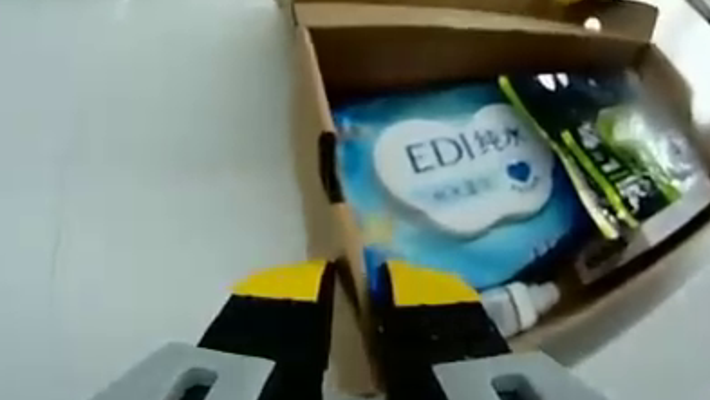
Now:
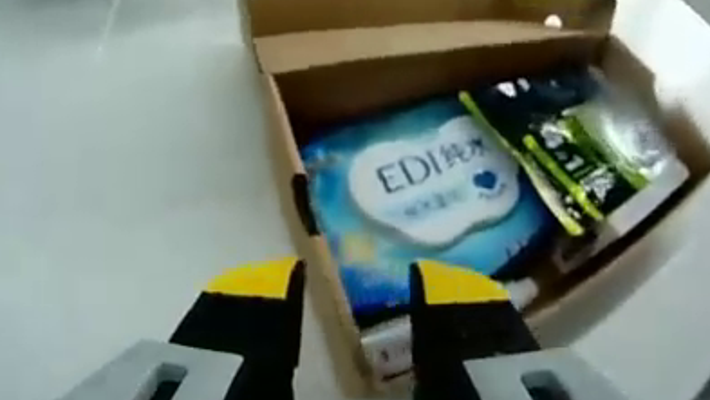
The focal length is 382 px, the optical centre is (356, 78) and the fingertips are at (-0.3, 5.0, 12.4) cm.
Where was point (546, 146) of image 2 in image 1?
[583, 144]
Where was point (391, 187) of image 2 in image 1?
[420, 167]
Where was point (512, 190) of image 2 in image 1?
[545, 185]
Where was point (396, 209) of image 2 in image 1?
[424, 190]
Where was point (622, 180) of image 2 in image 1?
[656, 189]
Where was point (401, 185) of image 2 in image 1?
[431, 166]
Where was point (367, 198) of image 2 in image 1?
[393, 176]
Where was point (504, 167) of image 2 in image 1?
[540, 160]
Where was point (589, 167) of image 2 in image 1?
[625, 172]
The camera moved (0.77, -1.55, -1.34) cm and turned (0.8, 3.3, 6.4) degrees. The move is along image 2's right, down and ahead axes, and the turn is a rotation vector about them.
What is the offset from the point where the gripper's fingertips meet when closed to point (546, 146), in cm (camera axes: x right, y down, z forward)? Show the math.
Same point in image 1: (583, 144)
Lens distortion: too large to triangulate
Depth ≈ 21.5 cm
Right of the camera ≈ 11.9 cm
Down from the camera ≈ 4.3 cm
From the fingertips = (right, down, depth) - fingertips = (11.9, 4.3, 21.5) - (-0.3, 5.0, 12.4) = (12.2, -0.7, 9.1) cm
Is that point where the fingertips would close? no
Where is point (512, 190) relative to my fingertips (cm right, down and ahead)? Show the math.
Same point in image 1: (545, 185)
Lens distortion: too large to triangulate
Depth ≈ 20.6 cm
Right of the camera ≈ 9.2 cm
Down from the camera ≈ 6.7 cm
From the fingertips = (right, down, depth) - fingertips = (9.2, 6.7, 20.6) - (-0.3, 5.0, 12.4) = (9.5, 1.7, 8.2) cm
Is that point where the fingertips would close? no
